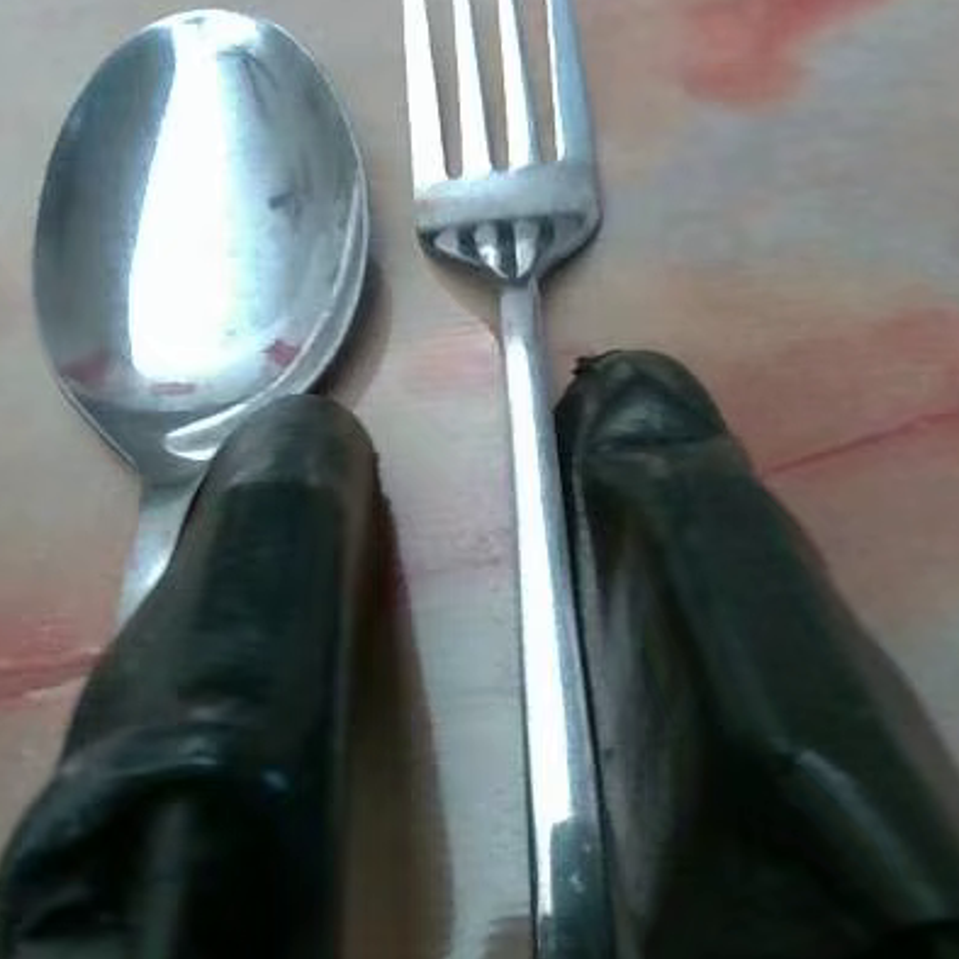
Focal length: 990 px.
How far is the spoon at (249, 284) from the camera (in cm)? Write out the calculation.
Actual span ≈ 3.9 cm
Endpoints: (43, 345), (368, 249)
Span in pixels = √((368 − 43)² + (345 − 249)²) = 339 px
Depth = focal length × actual span ÷ span in pixels = 990 × 3.9 ÷ 339 = 11.4 cm
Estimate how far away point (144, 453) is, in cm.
10.6
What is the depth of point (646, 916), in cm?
7.3
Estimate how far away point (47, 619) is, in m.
0.108
